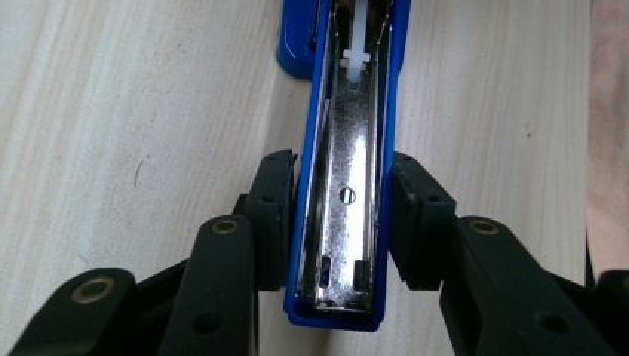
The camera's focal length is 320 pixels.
Operator: If you measured straight from the surface at column 82, row 284 to the surface at column 282, row 64 with a ruler, what would you get?
Robot: Around 3.8 inches.
Operator: whats closer to the camera the surface at column 82, row 284 or the surface at column 539, row 70
Robot: Closer: the surface at column 82, row 284
Operator: Estimate the camera's range to the surface at column 508, row 76.
Robot: About 5.6 inches.
Operator: What distance separates the surface at column 457, row 66 from the camera?
Robot: Close to 5.5 inches.
